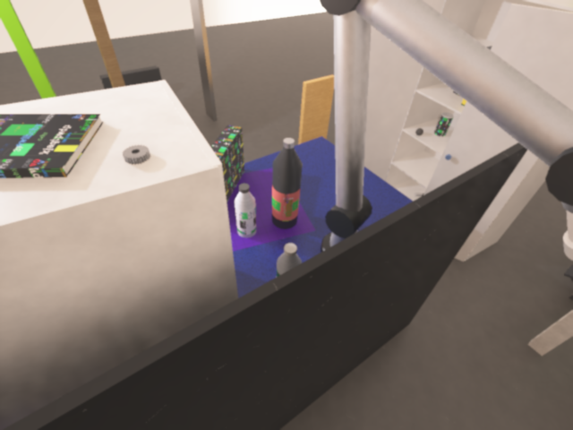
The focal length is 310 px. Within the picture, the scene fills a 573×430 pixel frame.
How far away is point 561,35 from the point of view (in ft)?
3.44

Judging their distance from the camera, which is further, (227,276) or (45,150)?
(227,276)

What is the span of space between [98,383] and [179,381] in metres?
0.12

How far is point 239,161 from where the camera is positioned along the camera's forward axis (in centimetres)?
118.3

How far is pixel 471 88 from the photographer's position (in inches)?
19.01

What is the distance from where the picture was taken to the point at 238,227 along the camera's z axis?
99.8 cm

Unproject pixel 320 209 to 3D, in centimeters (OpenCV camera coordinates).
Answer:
(12.1, -2.1, 113.0)

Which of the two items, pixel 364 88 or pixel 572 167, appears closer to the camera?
pixel 572 167

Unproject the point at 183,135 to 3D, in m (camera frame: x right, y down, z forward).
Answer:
(-0.147, -0.114, 0.451)

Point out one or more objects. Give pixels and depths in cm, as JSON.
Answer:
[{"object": "gear", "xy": [136, 154], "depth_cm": 39.7}, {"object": "bottle", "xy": [245, 211], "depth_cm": 93.7}]

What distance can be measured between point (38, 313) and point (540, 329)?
6.394ft

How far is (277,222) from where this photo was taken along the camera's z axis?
3.419ft

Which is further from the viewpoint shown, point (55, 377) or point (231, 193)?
point (231, 193)

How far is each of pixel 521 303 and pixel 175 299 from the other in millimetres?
1791

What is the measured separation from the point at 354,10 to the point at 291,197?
519 mm

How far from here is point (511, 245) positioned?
189.2 centimetres

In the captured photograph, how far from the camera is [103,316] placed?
1.551ft

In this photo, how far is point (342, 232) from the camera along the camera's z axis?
2.813ft
